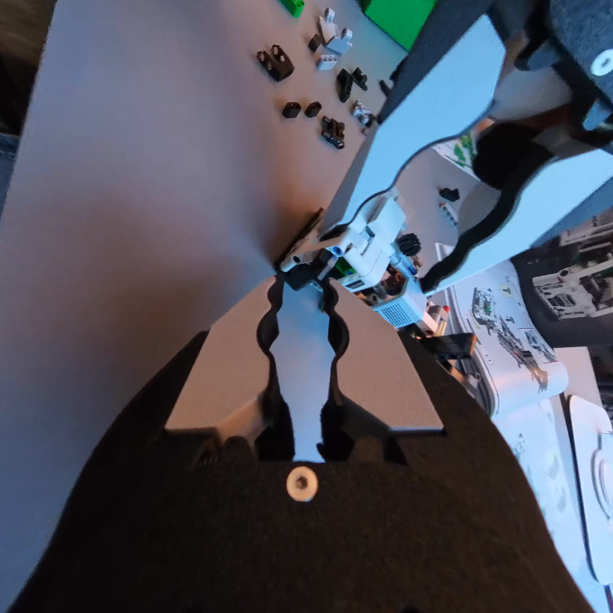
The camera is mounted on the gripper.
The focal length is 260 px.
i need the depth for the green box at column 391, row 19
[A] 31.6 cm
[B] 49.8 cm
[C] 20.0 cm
A
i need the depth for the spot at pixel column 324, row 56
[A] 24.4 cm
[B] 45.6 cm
A
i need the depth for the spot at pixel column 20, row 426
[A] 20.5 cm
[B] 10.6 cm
B
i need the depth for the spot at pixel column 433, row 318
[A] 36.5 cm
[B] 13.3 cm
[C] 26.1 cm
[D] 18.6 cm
D
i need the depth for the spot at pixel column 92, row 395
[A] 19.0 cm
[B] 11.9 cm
B
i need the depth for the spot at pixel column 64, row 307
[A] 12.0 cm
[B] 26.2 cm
A
